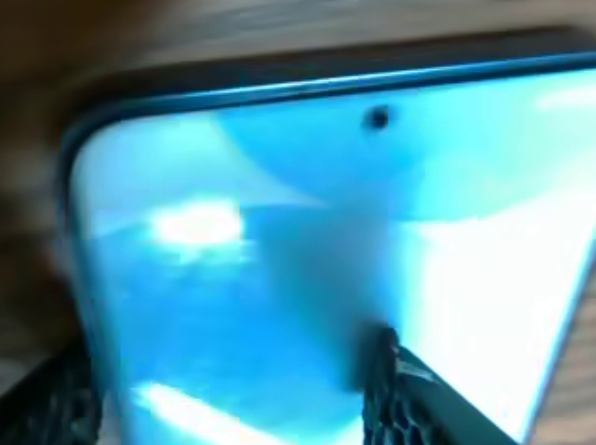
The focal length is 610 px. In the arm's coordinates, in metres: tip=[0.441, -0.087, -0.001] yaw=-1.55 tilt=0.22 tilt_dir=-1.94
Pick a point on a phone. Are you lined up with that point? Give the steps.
Phone: pixel (316, 193)
Where the gripper would land: (234, 366)
Gap right in the image: about 0.012 m
Gap up in the image: about 0.032 m
Image right, in the arm's axes = (cos(yaw), sin(yaw)) = (cos(-1.55), sin(-1.55)) = (0.021, -1.000)
Image up, in the arm's axes = (-sin(yaw), cos(yaw)) = (1.000, 0.021)
Move = gap right * image right + gap up * image up = 0.012 * (0.021, -1.000) + 0.032 * (1.000, 0.021) = (0.032, -0.011) m
Goal = tip + move = (0.441, -0.087) + (0.032, -0.011) = (0.473, -0.098) m
Distance to move = sqrt(0.032^2 + (-0.011)^2) = 0.034 m
Lined up (within 0.02 m)? 0.034 >= 0.02, so no
